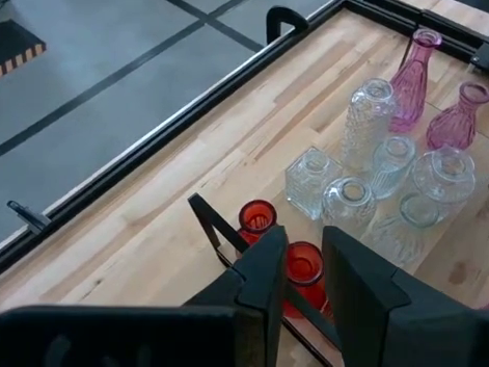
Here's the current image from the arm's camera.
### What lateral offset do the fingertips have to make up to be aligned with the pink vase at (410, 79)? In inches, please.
Close to 6.6 inches to the right.

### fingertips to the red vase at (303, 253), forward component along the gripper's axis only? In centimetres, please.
Looks like 18.3 centimetres.

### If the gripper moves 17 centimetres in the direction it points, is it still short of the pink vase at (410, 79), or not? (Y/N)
Y

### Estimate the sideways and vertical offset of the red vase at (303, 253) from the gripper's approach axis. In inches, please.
Move the gripper 0.6 inches to the right and 4.6 inches down.

